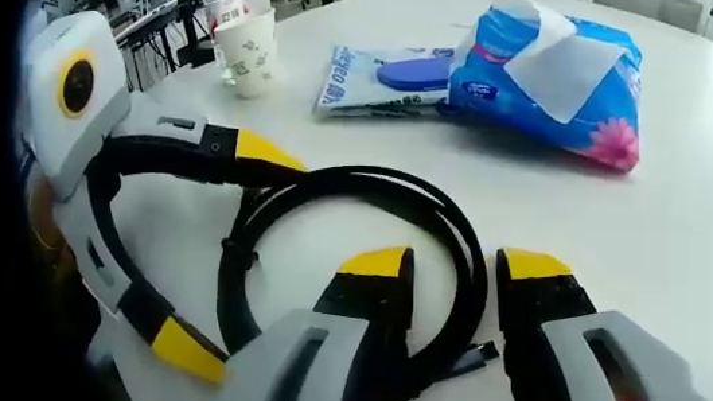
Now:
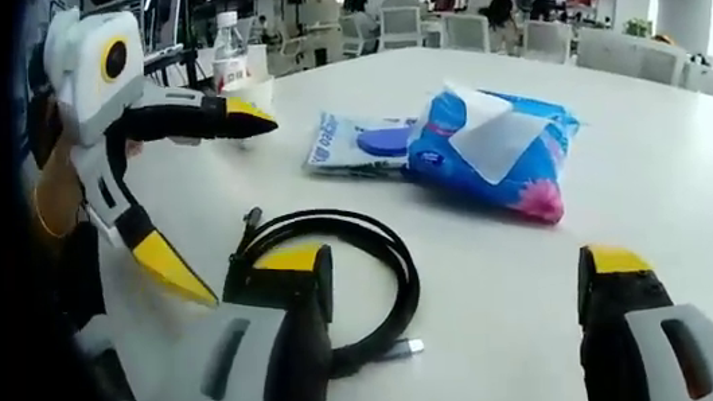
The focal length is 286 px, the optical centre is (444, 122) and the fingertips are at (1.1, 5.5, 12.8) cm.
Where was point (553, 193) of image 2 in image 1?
[628, 136]
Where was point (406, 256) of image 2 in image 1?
[466, 229]
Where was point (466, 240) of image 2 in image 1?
[524, 191]
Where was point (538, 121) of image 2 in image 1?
[611, 49]
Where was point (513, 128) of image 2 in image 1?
[582, 56]
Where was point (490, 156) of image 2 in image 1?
[556, 89]
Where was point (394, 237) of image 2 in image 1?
[445, 200]
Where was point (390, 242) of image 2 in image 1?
[441, 208]
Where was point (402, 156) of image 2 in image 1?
[439, 90]
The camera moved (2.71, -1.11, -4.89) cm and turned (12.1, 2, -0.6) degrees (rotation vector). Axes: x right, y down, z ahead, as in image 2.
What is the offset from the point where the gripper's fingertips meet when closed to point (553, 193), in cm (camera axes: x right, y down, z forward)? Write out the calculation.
Same point in image 1: (628, 136)
Lens distortion: too large to triangulate
Depth by eye ≈ 19.8 cm
Right of the camera ≈ 8.1 cm
Down from the camera ≈ 5.3 cm
From the fingertips = (right, down, depth) − fingertips = (8.1, 5.3, 19.8) − (1.1, 5.5, 12.8) = (7.0, -0.2, 7.0) cm
Between the fingers? no
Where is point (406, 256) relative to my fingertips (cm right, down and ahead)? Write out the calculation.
Same point in image 1: (466, 229)
Lens distortion: small
With the camera's turn undone = (466, 229) rotated by (-12.1, -2, 0.6) degrees = (456, 305)
Parallax in x = 456 − 406 = 50 px
Pixels from centre = 456 − 444 = 12 px
Depth = (focal length × move right − pixels from centre × move ahead) ÷ parallax = (286 × 2.71 − 12 × (-4.89)) ÷ 50 = (775.06 − (-58.68)) ÷ 50 = 833.74 ÷ 50 = 16.7 cm
Right of the camera ≈ -2.4 cm
Down from the camera ≈ 8.6 cm
From the fingertips = (right, down, depth) − fingertips = (-2.4, 8.6, 16.7) − (1.1, 5.5, 12.8) = (-3.5, 3.1, 3.9) cm
Between the fingers? no
